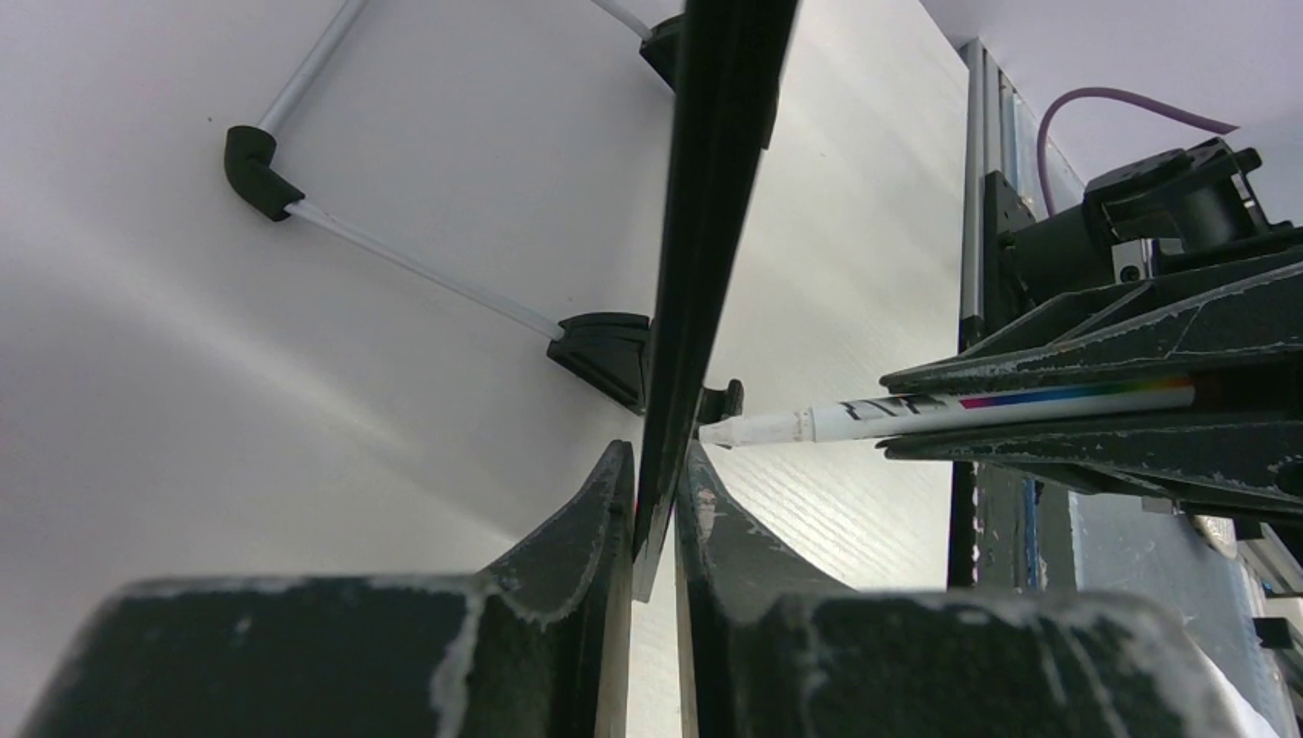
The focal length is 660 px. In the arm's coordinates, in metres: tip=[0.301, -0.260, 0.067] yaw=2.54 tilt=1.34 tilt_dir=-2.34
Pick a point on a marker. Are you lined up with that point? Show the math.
Marker: at (907, 414)
Where the gripper would land if lowered straight down: (533, 502)
Error right in the picture ≈ 0.059 m
Error up in the picture ≈ 0.014 m
Picture right, in the arm's axes = (cos(yaw), sin(yaw)) = (cos(2.54), sin(2.54)) = (-0.824, 0.566)
Picture up, in the arm's axes = (-sin(yaw), cos(yaw)) = (-0.566, -0.824)
Move = error right × picture right + error up × picture up = 0.059 × (-0.824, 0.566) + 0.014 × (-0.566, -0.824) = (-0.057, 0.022) m
Target = tip + move = (0.301, -0.260) + (-0.057, 0.022) = (0.244, -0.238) m
Distance to move = √((-0.057)² + 0.022²) = 0.061 m
Lined up (within 0.02 m)? 0.061 ≥ 0.02, so no
